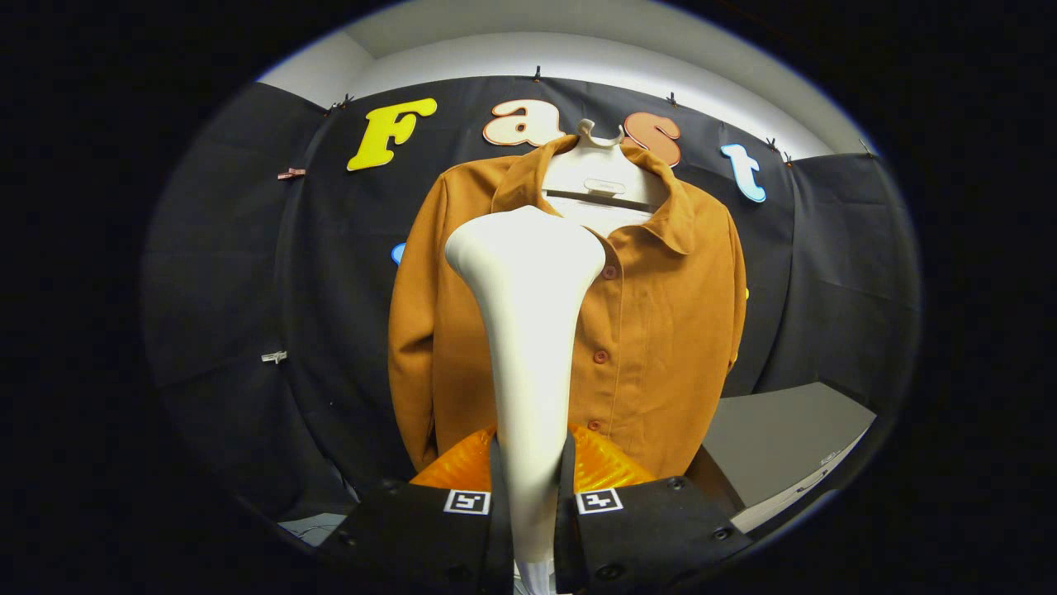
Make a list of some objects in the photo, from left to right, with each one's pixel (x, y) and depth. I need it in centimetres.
white mannequin torso: [592, 184]; 27.0 cm
brown button-up shirt: [658, 335]; 27.1 cm

